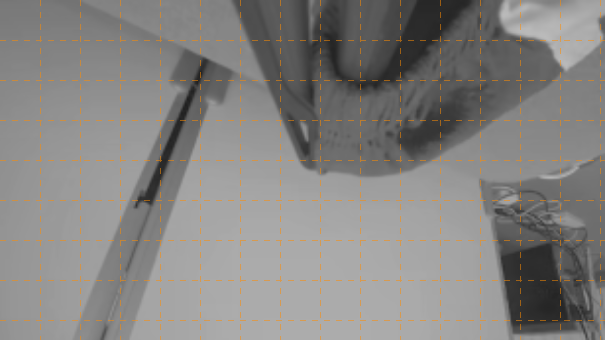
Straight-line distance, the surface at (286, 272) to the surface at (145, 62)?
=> about 518 mm
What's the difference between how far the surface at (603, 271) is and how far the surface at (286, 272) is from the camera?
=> about 1530 mm
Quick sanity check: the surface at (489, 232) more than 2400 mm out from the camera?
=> no
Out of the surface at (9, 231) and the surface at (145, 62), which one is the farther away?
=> the surface at (145, 62)
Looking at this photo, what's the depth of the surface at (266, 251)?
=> about 608 mm
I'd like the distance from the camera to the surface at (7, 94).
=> about 503 mm
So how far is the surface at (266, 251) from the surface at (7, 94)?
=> about 508 mm
